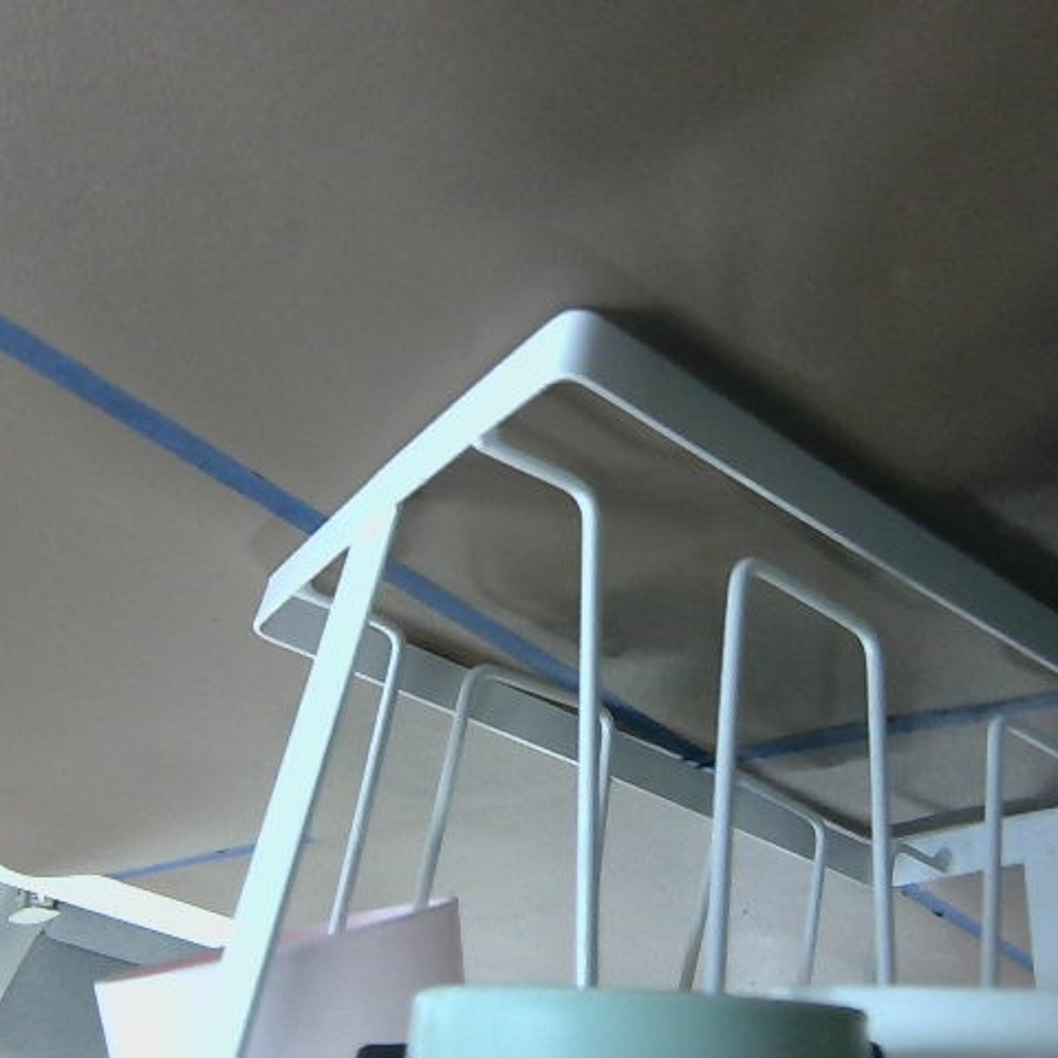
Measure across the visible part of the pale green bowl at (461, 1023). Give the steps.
Real size ≈ 5.2 cm
Edge pixels: (413, 1022), (865, 1022)
Size in pixels = 865 − 413 = 452 px
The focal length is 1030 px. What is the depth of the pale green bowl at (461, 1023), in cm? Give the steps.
Distance = focal length × real size / size in pixels = 1030 × 5.2 / 452 = 11.8 cm
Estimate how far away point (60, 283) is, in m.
0.178
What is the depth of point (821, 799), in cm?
32.6
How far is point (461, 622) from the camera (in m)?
0.262
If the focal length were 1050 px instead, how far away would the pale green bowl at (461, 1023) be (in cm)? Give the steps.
Distance = focal length × real size / size in pixels = 1050 × 5.2 / 452 = 12.1 cm
